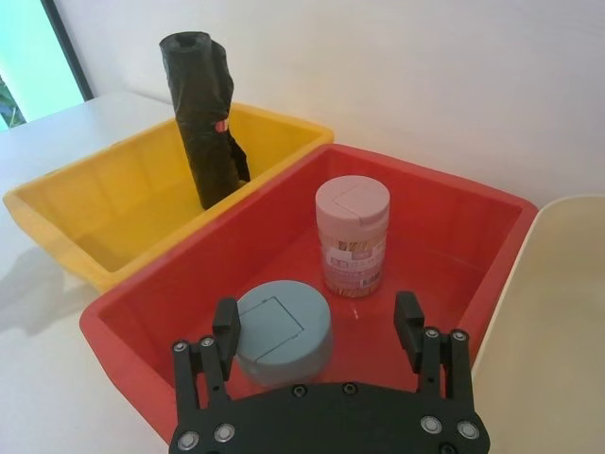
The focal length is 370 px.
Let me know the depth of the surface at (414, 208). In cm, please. Roughly 29.9 cm.
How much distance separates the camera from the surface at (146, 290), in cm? Roughly 22.4 cm.
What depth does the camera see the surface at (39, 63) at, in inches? Roughly 34.8 in.
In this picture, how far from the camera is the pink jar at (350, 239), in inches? Roughly 9.5 in.
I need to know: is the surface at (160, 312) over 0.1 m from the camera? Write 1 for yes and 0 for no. 1
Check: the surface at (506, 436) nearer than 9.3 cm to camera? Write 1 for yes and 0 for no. 0
